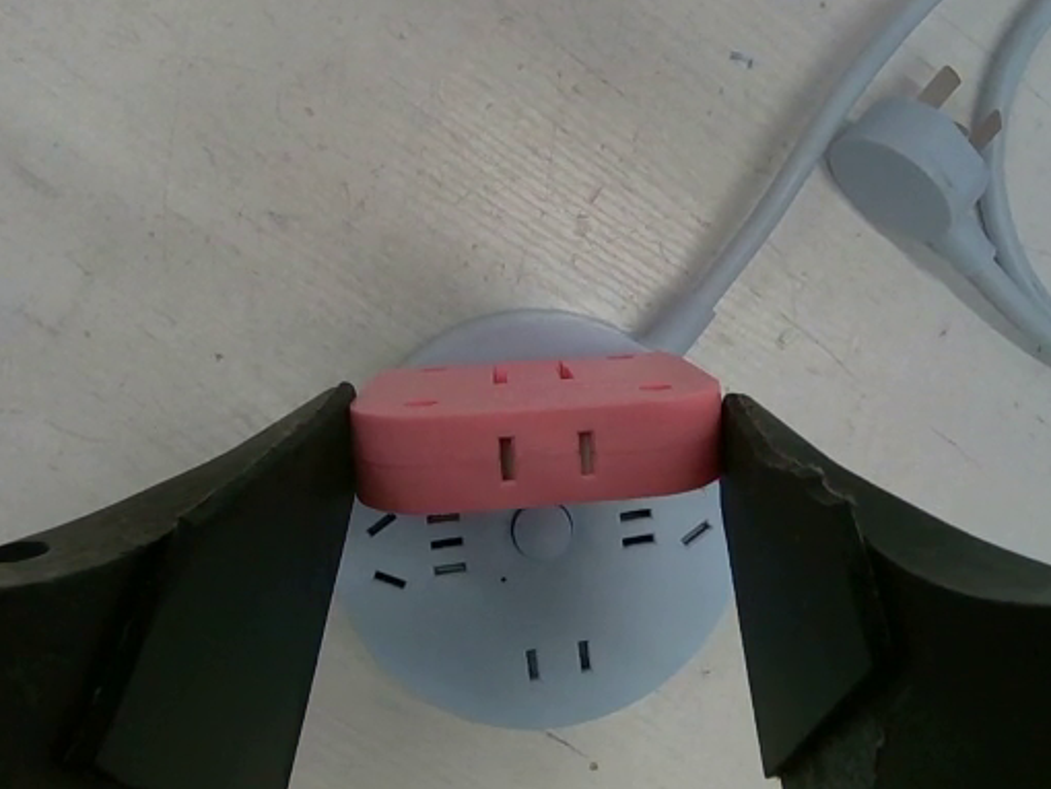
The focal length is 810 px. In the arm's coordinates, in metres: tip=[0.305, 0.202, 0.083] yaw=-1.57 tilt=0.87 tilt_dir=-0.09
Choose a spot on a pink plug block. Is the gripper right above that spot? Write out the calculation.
Pink plug block: at (532, 429)
Going straight down, the gripper lands at: (539, 412)
Error right in the picture ≈ -0.003 m
Error up in the picture ≈ 0.000 m
Picture right, in the arm's axes = (cos(yaw), sin(yaw)) = (cos(-1.57), sin(-1.57)) = (0.001, -1.000)
Picture up, in the arm's axes = (-sin(yaw), cos(yaw)) = (1.000, 0.001)
Move = error right × picture right + error up × picture up = -0.003 × (0.001, -1.000) + 0.000 × (1.000, 0.001) = (0.000, 0.003) m
New position = tip + move = (0.305, 0.202) + (0.000, 0.003) = (0.305, 0.205) m
Length of the move = √(0.000² + 0.003²) = 0.003 m
Lined up (within 0.02 m)? 0.003 < 0.02, so yes
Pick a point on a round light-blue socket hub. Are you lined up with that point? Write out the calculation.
Round light-blue socket hub: at (532, 621)
Going straight down, the gripper lands at: (539, 412)
Error right in the picture ≈ 0.001 m
Error up in the picture ≈ -0.055 m
Picture right, in the arm's axes = (cos(yaw), sin(yaw)) = (cos(-1.57), sin(-1.57)) = (0.001, -1.000)
Picture up, in the arm's axes = (-sin(yaw), cos(yaw)) = (1.000, 0.001)
Move = error right × picture right + error up × picture up = 0.001 × (0.001, -1.000) + (-0.055) × (1.000, 0.001) = (-0.055, -0.001) m
New position = tip + move = (0.305, 0.202) + (-0.055, -0.001) = (0.250, 0.201) m
Length of the move = √((-0.055)² + (-0.001)²) = 0.055 m
Lined up (within 0.02 m)? 0.055 ≥ 0.02, so no
